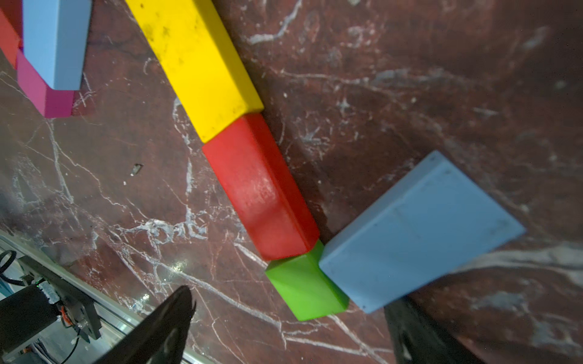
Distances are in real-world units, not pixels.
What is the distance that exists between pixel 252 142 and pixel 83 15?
0.413ft

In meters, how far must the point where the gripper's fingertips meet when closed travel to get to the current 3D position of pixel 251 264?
0.041

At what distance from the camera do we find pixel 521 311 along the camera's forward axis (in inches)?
3.03

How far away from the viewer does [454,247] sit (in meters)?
0.065

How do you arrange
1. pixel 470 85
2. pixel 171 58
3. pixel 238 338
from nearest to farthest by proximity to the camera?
pixel 470 85
pixel 171 58
pixel 238 338

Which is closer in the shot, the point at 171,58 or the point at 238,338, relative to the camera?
the point at 171,58

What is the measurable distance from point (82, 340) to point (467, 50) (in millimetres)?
603

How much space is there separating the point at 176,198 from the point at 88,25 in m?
0.106

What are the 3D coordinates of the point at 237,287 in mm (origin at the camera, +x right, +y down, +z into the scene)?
(-34, 70, 142)

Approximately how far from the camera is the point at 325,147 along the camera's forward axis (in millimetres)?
87

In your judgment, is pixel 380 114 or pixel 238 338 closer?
pixel 380 114

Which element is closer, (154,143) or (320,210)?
(320,210)

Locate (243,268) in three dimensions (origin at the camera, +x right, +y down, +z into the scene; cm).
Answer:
(-2.8, 5.5, 13.4)

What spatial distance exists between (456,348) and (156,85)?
164mm

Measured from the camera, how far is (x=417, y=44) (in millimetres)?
65

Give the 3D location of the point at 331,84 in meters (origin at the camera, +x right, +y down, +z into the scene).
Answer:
(0.017, -0.034, 0.079)

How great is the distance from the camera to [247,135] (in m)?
0.083

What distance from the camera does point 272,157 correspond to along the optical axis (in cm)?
8.8

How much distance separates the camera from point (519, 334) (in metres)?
0.079

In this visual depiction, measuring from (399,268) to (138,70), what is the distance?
159 mm

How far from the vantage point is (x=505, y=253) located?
73mm

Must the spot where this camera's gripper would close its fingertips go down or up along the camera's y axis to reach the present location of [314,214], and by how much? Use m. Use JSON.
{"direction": "up", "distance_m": 0.034}

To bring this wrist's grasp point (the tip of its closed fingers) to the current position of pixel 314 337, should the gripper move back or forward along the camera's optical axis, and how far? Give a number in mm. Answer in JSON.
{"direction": "forward", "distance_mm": 32}

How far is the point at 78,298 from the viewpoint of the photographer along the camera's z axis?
0.273 meters

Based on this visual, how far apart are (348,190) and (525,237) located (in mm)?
59

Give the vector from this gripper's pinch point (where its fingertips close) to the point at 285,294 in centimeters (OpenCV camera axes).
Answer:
(-0.1, 0.4, 0.8)

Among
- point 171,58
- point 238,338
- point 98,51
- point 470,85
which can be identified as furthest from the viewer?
point 238,338
